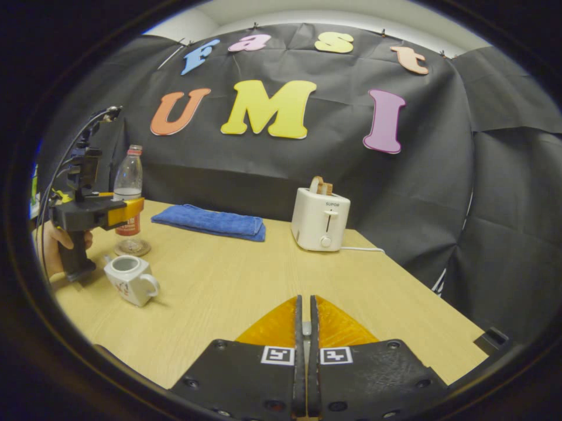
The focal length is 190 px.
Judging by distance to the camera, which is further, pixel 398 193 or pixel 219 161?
pixel 219 161

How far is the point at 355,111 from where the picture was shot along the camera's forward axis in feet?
1.983

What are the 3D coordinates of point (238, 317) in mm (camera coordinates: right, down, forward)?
(-62, 159, 217)

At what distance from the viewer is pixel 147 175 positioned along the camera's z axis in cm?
79.2

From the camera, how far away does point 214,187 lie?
774 mm

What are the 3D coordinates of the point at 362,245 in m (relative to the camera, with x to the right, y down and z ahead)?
(0.273, 0.130, 0.601)

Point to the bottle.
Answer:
(127,187)

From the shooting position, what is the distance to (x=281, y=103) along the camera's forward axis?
2.177 ft

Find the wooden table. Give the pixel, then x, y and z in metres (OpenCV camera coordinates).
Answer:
(237,280), at (-0.081, 0.138, 0.318)

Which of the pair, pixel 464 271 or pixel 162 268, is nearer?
pixel 162 268

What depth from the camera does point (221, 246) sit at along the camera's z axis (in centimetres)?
46.4

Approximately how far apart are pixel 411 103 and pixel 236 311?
0.916 metres

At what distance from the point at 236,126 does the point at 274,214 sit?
1.476 ft

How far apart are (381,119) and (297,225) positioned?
0.547 metres

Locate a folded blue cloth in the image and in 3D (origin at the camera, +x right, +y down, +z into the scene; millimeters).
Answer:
[207,221], at (-225, 34, 560)

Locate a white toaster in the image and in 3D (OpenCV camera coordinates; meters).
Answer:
(319, 219), at (0.100, 0.025, 0.489)

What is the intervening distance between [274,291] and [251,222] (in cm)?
37.7

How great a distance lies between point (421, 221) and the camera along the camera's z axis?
24.08 inches

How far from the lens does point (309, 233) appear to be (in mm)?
501

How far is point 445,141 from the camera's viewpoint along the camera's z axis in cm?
51.3

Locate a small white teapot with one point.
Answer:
(130, 280)

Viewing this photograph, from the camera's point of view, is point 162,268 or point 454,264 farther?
point 454,264
